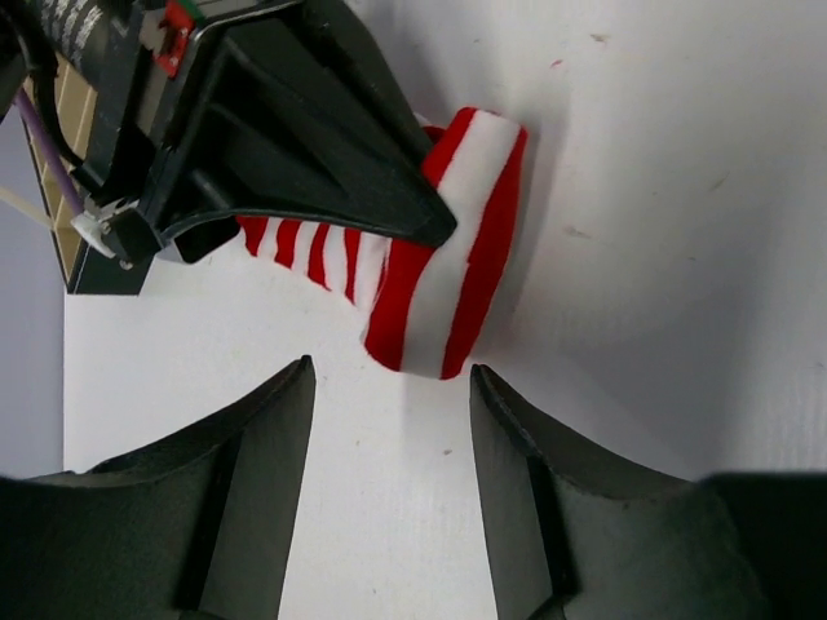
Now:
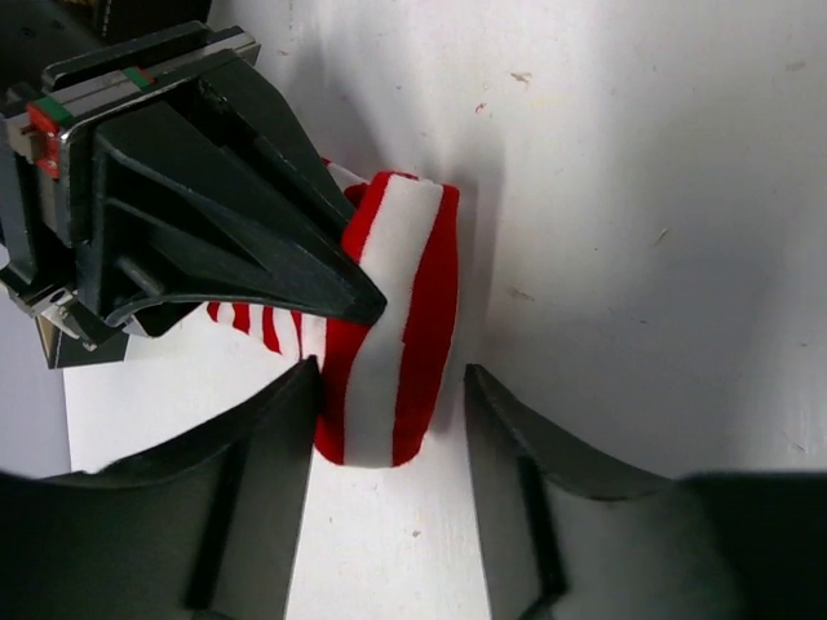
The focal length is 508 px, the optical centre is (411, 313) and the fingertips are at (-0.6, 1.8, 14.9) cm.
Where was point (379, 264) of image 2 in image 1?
[455, 189]
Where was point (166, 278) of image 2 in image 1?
[236, 193]
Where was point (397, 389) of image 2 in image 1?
[456, 305]
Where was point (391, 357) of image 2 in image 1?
[455, 275]
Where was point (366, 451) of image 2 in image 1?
[421, 360]
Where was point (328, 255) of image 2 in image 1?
[410, 176]
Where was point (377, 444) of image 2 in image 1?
[431, 355]
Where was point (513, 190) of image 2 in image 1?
[577, 140]
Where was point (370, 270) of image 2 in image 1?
[446, 195]
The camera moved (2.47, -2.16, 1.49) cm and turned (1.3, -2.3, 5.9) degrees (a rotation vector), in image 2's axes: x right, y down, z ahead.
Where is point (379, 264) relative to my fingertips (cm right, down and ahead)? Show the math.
Same point in image 1: (455, 189)
Lens distortion: small
With the camera's turn undone = (455, 189) rotated by (-1.3, 2.3, -5.9) degrees = (463, 196)
Disparity in x = 463 - 379 = 84 px
Pixels from centre = 463 - 411 = 52 px
Depth = (focal length * move right - pixels from centre * move ahead) / disparity = (508 * 2.47 - 52 * 1.49) / 84 = (1254.76 - 77.48) / 84 = 1177.28 / 84 = 14.0 cm
Right of the camera = (x - centre x) * depth / focal length = (379 - 411) * 14.0 / 508 = -0.9 cm
Down from the camera = (y - centre y) * depth / focal length = (264 - 313) * 14.0 / 508 = -1.4 cm
From the fingertips = (right, down, depth) - fingertips = (-0.9, -1.4, 14.0) - (-0.6, 1.8, 14.9) = (-0.3, -3.2, -0.9) cm
If I closed now, would that point be between the fingertips? no
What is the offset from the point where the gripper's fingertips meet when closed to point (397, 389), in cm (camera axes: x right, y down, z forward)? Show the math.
Same point in image 1: (456, 305)
Lens distortion: small
With the camera's turn undone = (456, 305) rotated by (-1.3, 2.3, -5.9) degrees = (476, 311)
Disparity in x = 476 - 397 = 79 px
Pixels from centre = 476 - 411 = 65 px
Depth = (focal length * move right - pixels from centre * move ahead) / disparity = (508 * 2.47 - 65 * 1.49) / 79 = (1254.76 - 96.85) / 79 = 1157.91 / 79 = 14.7 cm
Right of the camera = (x - centre x) * depth / focal length = (397 - 411) * 14.7 / 508 = -0.4 cm
Down from the camera = (y - centre y) * depth / focal length = (389 - 313) * 14.7 / 508 = 2.2 cm
From the fingertips = (right, down, depth) - fingertips = (-0.4, 2.2, 14.7) - (-0.6, 1.8, 14.9) = (0.2, 0.4, -0.2) cm
If I closed now, would that point be between the fingertips? yes
